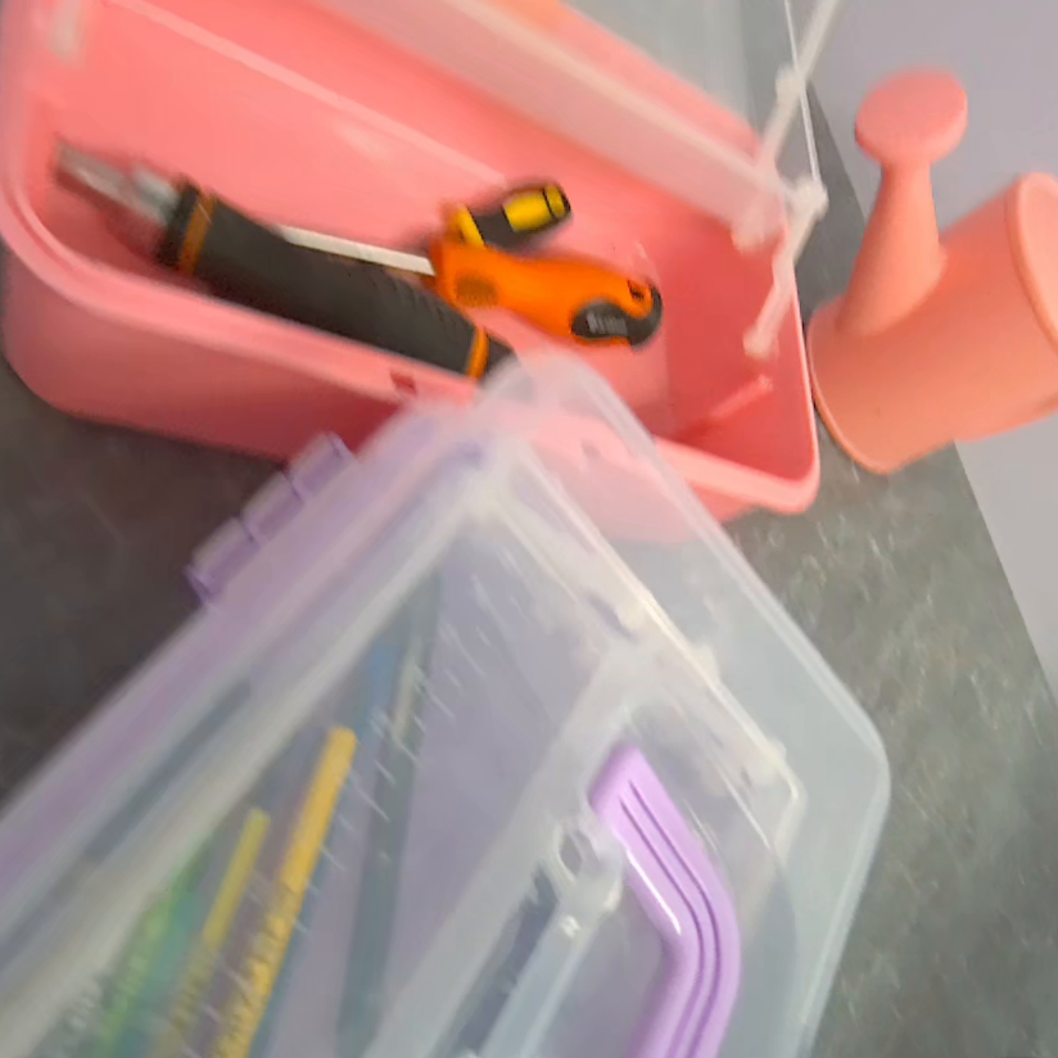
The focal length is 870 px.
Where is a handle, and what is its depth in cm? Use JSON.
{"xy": [577, 298], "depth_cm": 33.3}
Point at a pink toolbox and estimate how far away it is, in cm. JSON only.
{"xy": [157, 58], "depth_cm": 27.8}
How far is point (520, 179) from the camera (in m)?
0.353
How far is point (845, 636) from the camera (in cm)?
43.7
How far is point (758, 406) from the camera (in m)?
0.341
